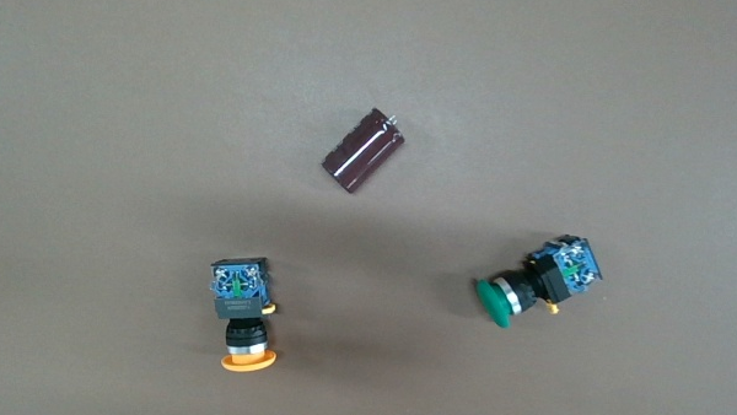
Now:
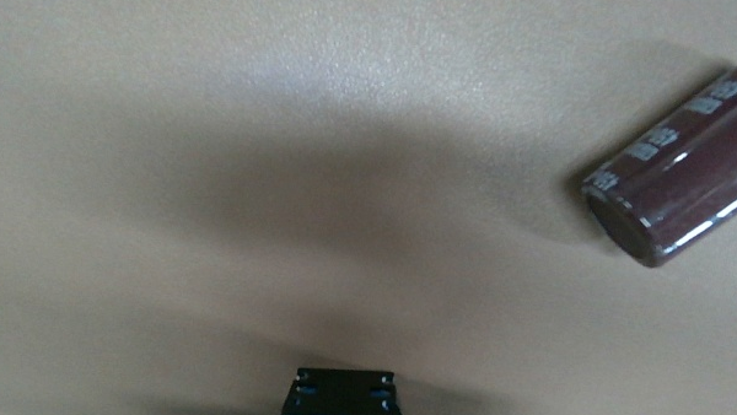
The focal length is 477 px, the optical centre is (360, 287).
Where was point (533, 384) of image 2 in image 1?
[328, 257]
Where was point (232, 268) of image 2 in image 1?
[191, 213]
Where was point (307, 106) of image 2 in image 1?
[216, 143]
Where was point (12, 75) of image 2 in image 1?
[101, 140]
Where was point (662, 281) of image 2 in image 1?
[373, 204]
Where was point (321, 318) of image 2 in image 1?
[231, 233]
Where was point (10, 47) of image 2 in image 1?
[101, 130]
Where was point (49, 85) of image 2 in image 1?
[115, 143]
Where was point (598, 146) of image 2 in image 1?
[332, 150]
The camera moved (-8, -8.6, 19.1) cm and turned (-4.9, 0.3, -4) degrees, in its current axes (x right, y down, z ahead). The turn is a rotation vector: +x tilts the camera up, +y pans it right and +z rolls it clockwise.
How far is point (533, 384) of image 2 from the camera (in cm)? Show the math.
Same point in image 1: (328, 257)
Lens distortion: small
Without the rotation = (328, 257) rotated by (4.9, -0.3, 4) degrees = (329, 213)
Shift in x = 329 - 533 = -204 px
Pixels from centre = 329 - 360 = -31 px
Depth = (focal length * move right - pixels from centre * move ahead) / shift = (477 * (-8) - (-31) * 19.1) / (-204) = (-3816 - (-592.1)) / (-204) = -3223.9 / (-204) = 15.8 cm
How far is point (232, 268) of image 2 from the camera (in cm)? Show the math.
Same point in image 1: (191, 213)
Lens distortion: small
Without the rotation = (191, 213) rotated by (4.9, -0.3, 4) degrees = (192, 158)
Shift in y = 158 - 268 = -110 px
Pixels from centre = 158 - 287 = -129 px
Depth = (focal length * move down - pixels from centre * move ahead) / shift = (477 * (-8.6) - (-129) * 19.1) / (-110) = (-4102.2 - (-2463.9)) / (-110) = -1638.3 / (-110) = 14.9 cm
